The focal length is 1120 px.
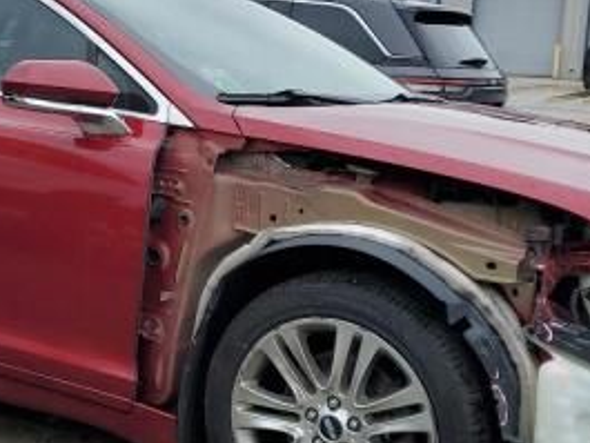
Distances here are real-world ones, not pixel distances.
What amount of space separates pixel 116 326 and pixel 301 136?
747 millimetres

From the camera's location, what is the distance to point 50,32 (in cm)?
339

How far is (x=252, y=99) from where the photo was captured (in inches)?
129

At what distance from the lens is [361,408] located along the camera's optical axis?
9.48 ft

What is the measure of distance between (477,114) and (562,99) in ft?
78.6

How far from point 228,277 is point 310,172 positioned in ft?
1.17

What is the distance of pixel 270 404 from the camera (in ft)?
9.82

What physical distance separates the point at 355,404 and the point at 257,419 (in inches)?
11.3

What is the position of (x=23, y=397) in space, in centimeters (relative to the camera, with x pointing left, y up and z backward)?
(83, -54, -337)

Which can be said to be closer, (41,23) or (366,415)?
(366,415)

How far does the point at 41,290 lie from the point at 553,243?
1.43 metres

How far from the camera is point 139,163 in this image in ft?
10.1

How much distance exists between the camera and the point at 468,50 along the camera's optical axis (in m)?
10.6

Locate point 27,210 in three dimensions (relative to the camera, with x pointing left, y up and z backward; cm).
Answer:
(78, 3, -320)

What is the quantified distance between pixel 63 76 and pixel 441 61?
23.9ft

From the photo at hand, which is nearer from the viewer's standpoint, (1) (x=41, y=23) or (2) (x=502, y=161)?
(2) (x=502, y=161)

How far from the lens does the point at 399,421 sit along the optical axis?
2842 mm

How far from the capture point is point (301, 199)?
9.80ft

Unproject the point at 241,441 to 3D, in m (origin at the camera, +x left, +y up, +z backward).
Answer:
(0.15, -0.60, -3.05)

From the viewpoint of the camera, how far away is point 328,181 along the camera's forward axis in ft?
9.79
